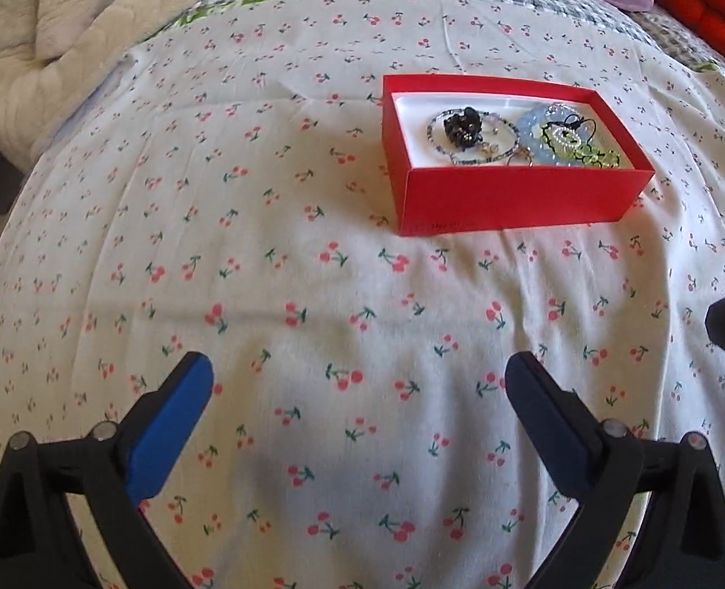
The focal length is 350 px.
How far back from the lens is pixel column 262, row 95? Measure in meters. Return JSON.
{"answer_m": 0.259}
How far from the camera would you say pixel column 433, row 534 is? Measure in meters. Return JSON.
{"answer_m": 0.140}
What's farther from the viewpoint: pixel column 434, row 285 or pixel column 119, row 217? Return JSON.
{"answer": "pixel column 119, row 217"}
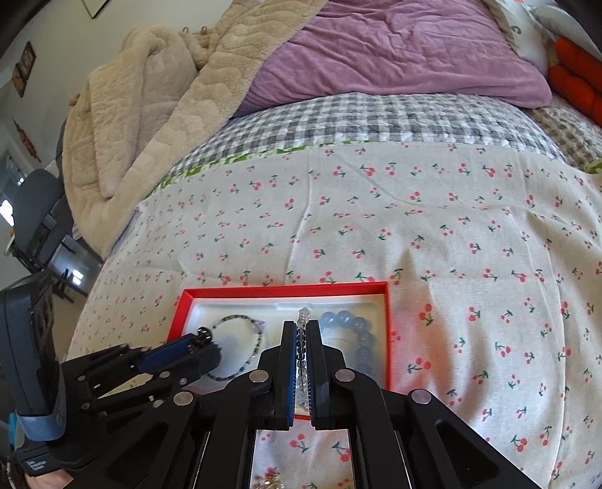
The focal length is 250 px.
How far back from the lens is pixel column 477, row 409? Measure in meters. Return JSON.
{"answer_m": 0.104}
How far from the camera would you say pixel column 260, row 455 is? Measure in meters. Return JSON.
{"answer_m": 0.141}
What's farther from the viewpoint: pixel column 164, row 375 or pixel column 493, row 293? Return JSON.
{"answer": "pixel column 493, row 293"}
